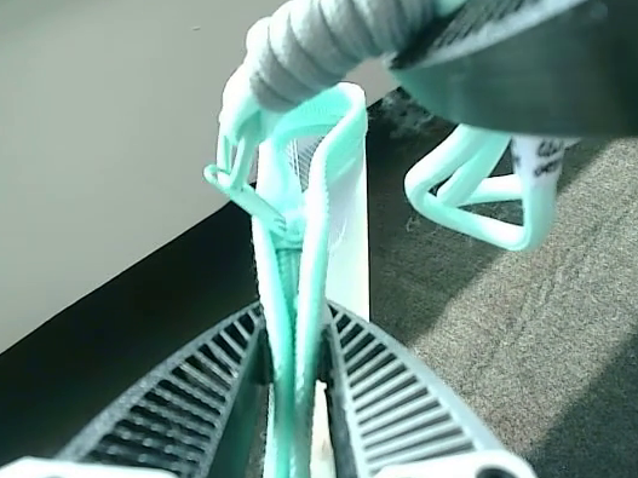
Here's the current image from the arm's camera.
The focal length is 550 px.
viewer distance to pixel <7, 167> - 39.3 centimeters
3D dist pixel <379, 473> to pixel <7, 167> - 39.7 centimeters
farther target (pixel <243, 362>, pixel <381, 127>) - pixel <381, 127>
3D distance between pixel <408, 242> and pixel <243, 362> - 33.0 centimeters
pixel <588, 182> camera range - 43.1 centimeters
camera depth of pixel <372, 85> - 57.8 centimeters
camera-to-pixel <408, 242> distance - 43.0 centimeters
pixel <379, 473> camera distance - 7.9 centimeters
